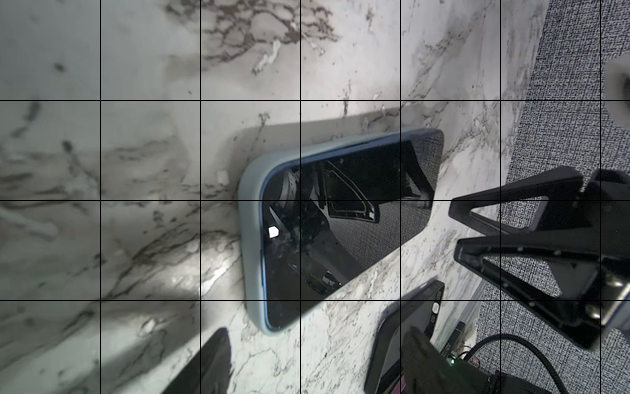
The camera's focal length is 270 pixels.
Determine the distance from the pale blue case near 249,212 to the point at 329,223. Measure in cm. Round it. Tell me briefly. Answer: About 4cm apart.
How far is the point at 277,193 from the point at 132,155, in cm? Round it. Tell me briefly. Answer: Approximately 4cm.
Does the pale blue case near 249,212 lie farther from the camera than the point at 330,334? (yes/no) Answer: No.
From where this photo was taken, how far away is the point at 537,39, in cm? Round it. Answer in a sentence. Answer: The depth is 44cm.
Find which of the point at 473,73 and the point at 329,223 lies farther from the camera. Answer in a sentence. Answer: The point at 473,73 is further.
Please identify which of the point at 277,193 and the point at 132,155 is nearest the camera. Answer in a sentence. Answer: The point at 132,155 sits closer.
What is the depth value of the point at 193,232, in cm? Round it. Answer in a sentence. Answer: It's roughly 9cm from the lens.
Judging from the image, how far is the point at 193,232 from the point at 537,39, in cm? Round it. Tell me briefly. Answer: Around 60cm.
